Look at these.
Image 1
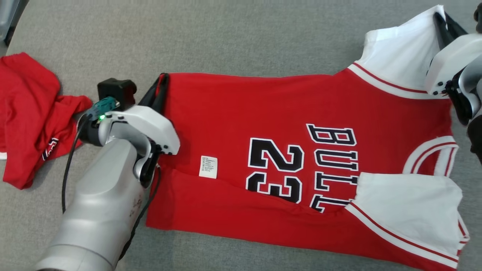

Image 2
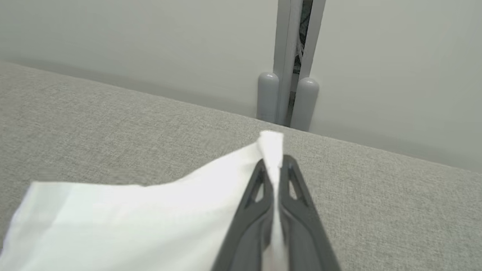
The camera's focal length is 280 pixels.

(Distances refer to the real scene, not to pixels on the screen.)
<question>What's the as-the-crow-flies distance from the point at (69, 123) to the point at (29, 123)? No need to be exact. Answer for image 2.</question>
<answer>The distance separating the point at (69, 123) and the point at (29, 123) is roughly 30 mm.</answer>
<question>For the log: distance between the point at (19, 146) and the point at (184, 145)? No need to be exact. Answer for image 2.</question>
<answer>The direct distance between the point at (19, 146) and the point at (184, 145) works out to 114 mm.</answer>
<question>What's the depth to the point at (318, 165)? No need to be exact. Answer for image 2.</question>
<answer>The point at (318, 165) sits 204 mm from the camera.</answer>
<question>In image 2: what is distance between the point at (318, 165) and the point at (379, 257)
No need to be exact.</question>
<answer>The point at (379, 257) lies at a distance from the point at (318, 165) of about 75 mm.</answer>
